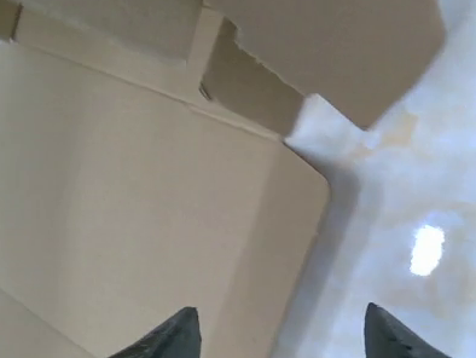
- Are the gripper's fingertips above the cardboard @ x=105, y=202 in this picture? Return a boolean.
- false
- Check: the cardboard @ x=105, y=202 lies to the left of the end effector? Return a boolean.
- true
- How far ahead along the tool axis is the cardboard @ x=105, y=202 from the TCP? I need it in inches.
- 6.0 inches
